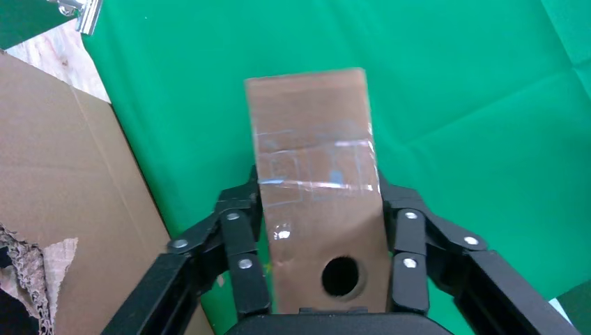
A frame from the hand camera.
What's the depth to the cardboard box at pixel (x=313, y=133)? approx. 13.3 cm
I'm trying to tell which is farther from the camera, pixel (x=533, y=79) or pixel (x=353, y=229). pixel (x=533, y=79)
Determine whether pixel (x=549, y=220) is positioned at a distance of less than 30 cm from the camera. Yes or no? no
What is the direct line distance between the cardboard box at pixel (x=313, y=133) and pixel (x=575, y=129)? approx. 45.4 cm
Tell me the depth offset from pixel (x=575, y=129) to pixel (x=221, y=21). approx. -5.3 cm
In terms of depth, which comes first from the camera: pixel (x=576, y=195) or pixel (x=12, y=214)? pixel (x=12, y=214)
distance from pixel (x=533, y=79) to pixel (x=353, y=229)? approx. 41.3 cm
